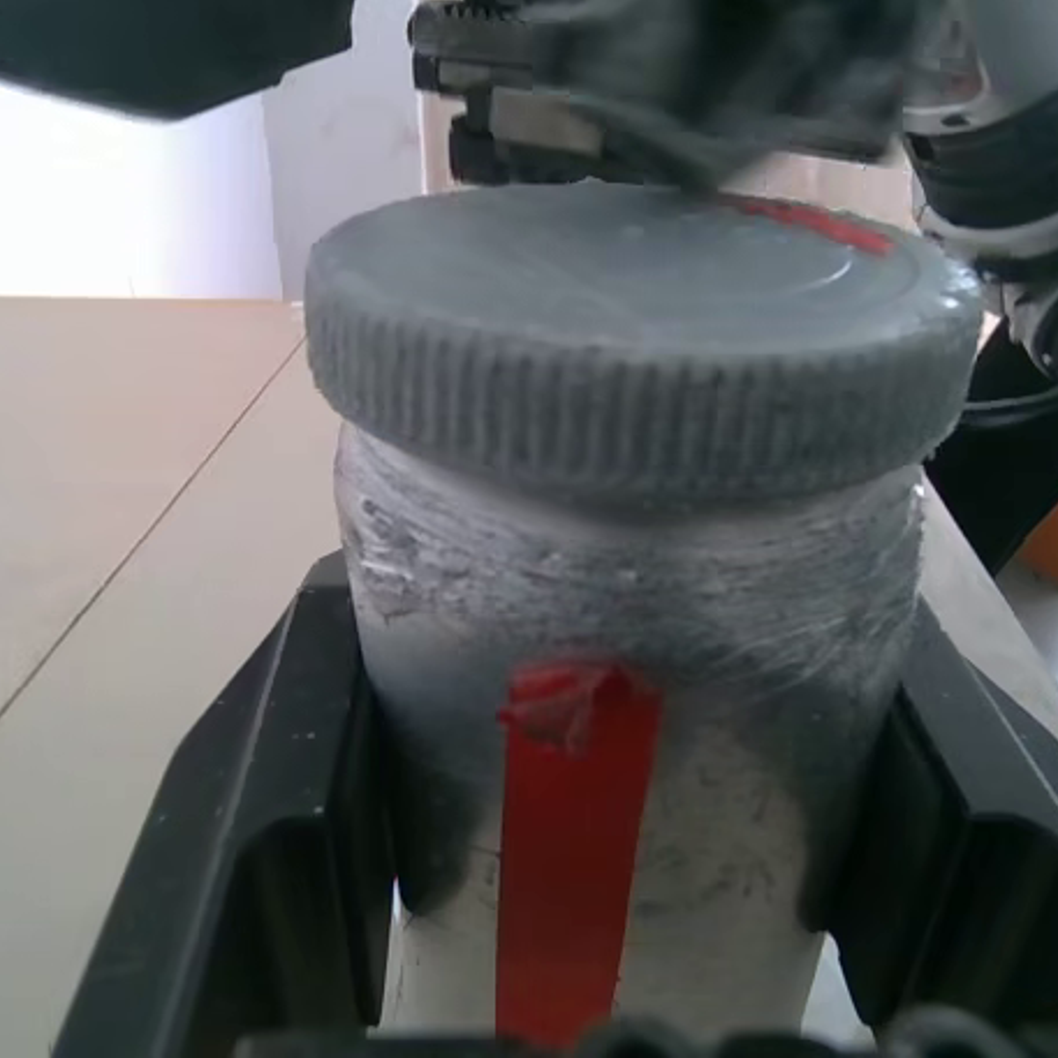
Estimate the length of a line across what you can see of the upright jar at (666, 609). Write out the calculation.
Physical span ≈ 3.9 cm
Edge pixels: (359, 623), (914, 599)
Span in pixels = √((914 - 359)² + (623 - 599)²) = 556 px
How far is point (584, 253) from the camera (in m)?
0.06
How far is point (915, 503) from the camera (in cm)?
6.2
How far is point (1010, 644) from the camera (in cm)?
36.1
